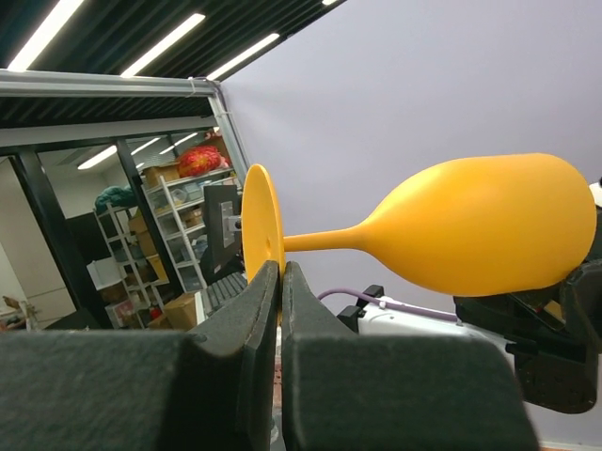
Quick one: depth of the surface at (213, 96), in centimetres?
89.6 centimetres
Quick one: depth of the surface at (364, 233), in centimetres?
14.7 centimetres
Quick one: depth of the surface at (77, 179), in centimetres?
441.3 centimetres
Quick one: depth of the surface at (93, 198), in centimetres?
451.9 centimetres
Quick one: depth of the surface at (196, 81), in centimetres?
84.5 centimetres
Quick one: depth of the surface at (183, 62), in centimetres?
346.7 centimetres
